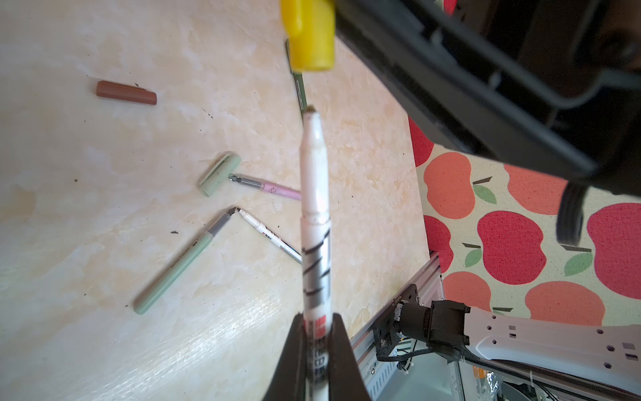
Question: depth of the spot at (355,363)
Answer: 0.07 metres

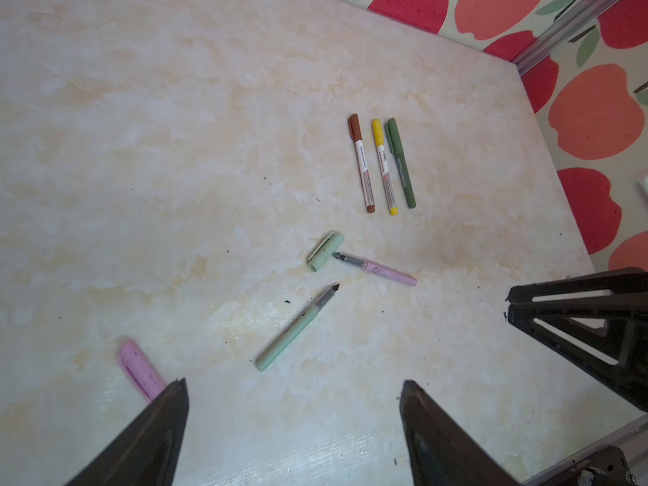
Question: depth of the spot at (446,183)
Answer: 0.47 metres

